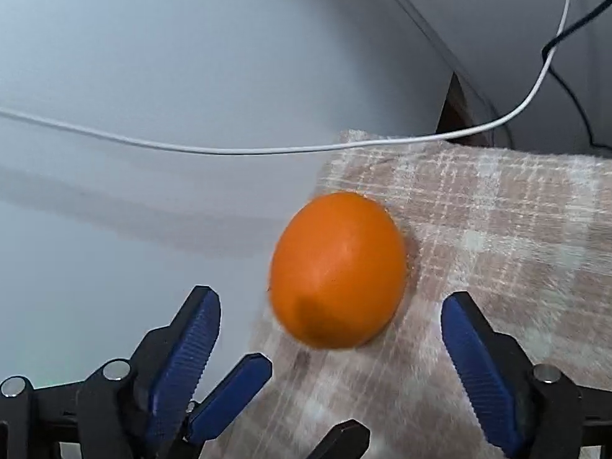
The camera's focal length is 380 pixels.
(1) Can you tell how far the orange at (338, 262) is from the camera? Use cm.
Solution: From the viewpoint of this photo, the orange at (338, 262) is 15.6 centimeters away.
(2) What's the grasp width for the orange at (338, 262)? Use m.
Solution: The orange at (338, 262) is roughly 0.063 meters across.
